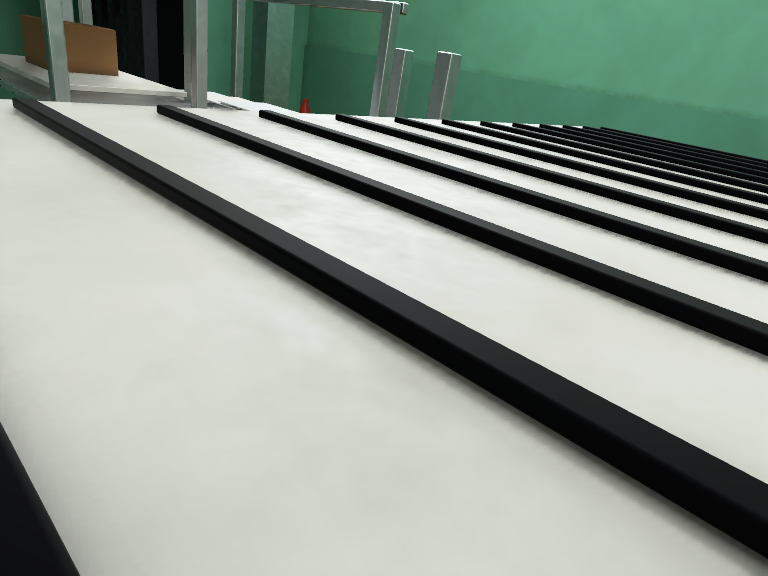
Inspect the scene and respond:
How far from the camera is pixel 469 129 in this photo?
119.3 centimetres

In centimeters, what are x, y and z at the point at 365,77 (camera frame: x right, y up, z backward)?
(-19.1, 217.6, -516.4)

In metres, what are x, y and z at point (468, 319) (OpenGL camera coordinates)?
(0.048, -0.018, -0.281)

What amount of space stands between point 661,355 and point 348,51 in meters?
5.641

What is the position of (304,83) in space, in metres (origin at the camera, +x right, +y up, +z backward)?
(-0.924, 2.376, -5.805)

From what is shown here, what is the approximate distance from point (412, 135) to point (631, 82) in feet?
11.147

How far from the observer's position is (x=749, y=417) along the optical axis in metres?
0.233

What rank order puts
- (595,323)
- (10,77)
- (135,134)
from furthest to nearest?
1. (10,77)
2. (135,134)
3. (595,323)

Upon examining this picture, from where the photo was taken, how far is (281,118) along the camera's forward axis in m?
0.826

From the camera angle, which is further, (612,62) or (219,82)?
(219,82)

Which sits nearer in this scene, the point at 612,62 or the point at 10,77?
the point at 10,77

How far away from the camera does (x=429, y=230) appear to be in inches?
16.66

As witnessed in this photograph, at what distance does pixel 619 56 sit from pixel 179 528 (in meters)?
4.215

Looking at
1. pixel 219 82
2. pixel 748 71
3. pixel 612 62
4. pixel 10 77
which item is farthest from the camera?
pixel 219 82

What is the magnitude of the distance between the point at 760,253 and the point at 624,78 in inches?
143.02

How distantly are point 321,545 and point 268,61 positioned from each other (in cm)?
439.7

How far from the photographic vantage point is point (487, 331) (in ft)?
0.891

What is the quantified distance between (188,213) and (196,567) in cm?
29.0

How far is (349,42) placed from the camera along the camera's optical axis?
17.225 ft

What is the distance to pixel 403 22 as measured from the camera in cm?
474.4

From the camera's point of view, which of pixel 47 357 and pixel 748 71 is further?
pixel 748 71

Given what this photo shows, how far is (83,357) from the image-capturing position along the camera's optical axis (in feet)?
0.651

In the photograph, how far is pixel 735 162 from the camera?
1434 mm
